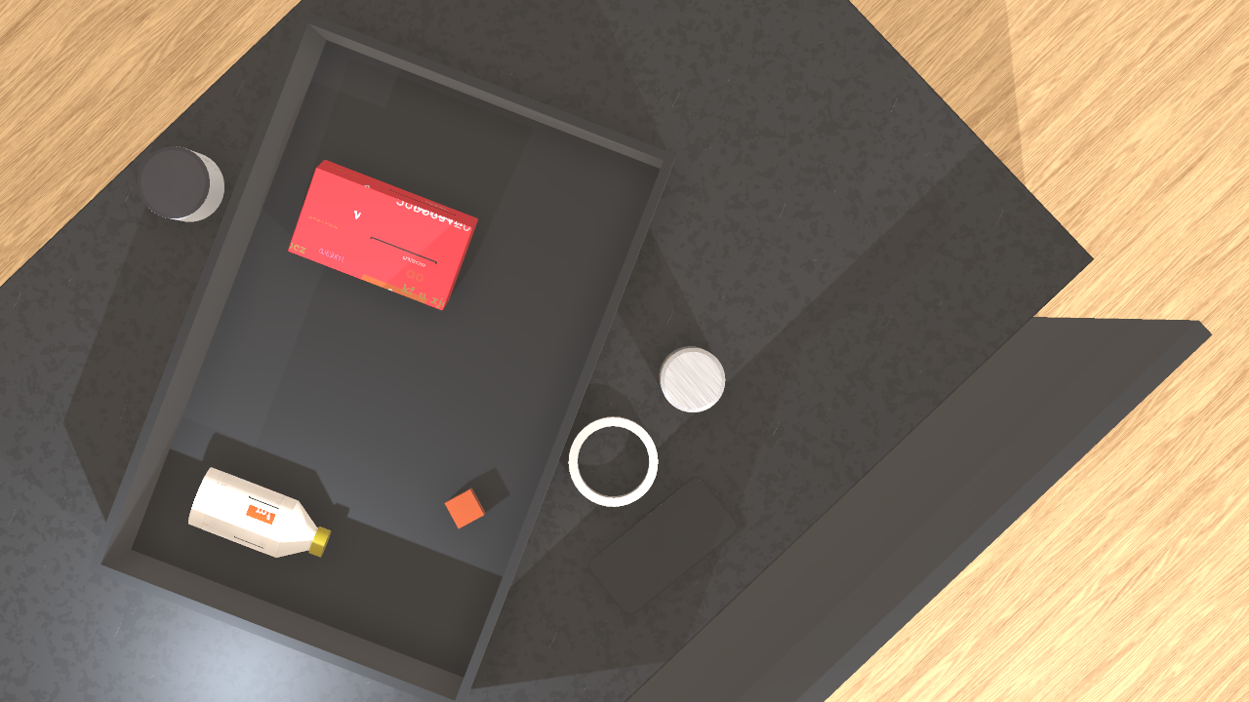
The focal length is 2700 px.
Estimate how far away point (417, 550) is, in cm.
287.0
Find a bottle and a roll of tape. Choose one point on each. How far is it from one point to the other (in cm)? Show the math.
Bottle: pixel (255, 517), depth: about 280.6 cm
Roll of tape: pixel (605, 498), depth: about 284.8 cm
Gap across the image: about 36.4 cm
Depth gap = 284.8 - 280.6 = 4.2 cm
Total distance = sqrt(gap across the image^2 + depth gap^2) = sqrt(36.4^2 + 4.2^2) = 36.6 cm
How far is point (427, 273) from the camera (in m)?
2.82
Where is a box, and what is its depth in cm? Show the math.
Pixel: (382, 234)
Edge pixels: (304, 204), (460, 264)
Size in the image = sqrt((460 - 304)^2 + (264 - 204)^2) = 167 px
Physical size: about 17.5 cm
Distance = focal length * physical size / size in the image = 2700 * 17.5 / 167 = 282.9 cm
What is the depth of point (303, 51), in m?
2.74
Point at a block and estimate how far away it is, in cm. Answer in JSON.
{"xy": [464, 508], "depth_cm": 283.9}
